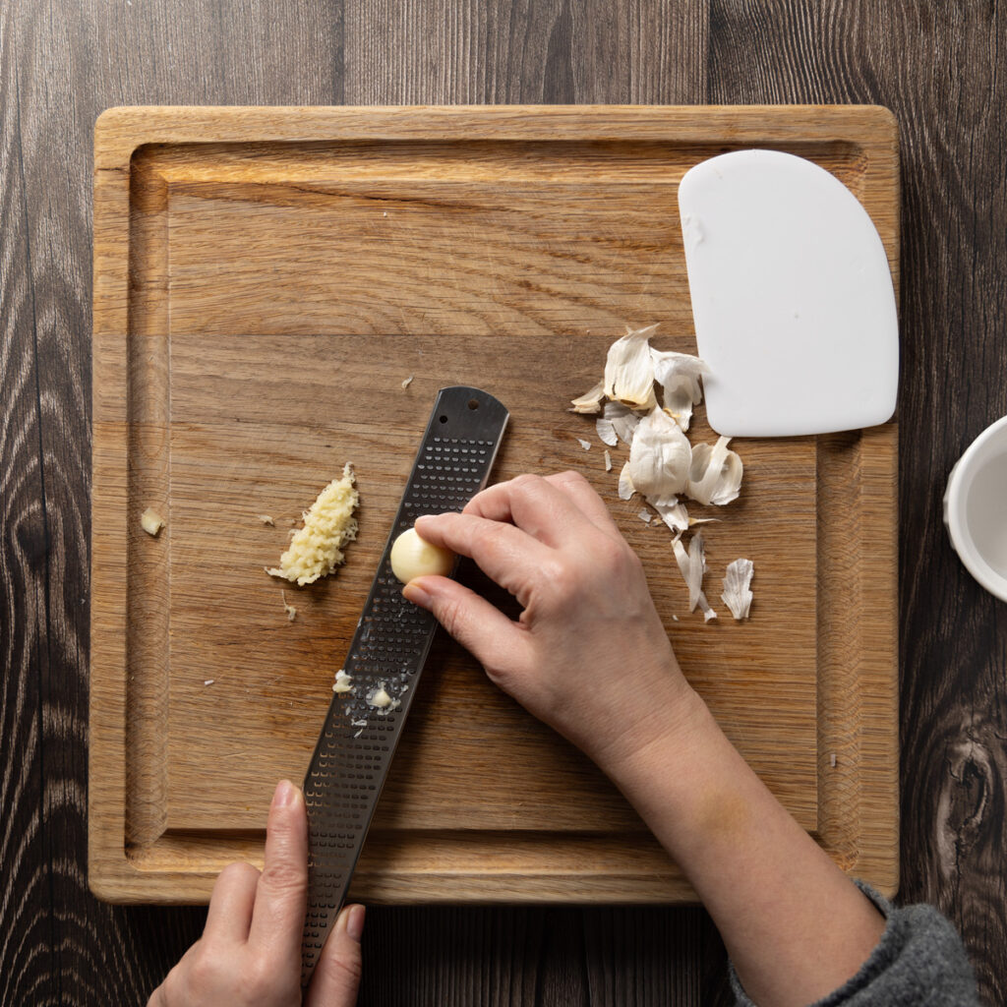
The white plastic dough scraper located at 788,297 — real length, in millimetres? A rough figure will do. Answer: 126
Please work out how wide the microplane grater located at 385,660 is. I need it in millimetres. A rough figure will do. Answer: 31
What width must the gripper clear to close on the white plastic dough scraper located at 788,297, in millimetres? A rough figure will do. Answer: 86
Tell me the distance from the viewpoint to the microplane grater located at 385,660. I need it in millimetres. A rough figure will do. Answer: 505
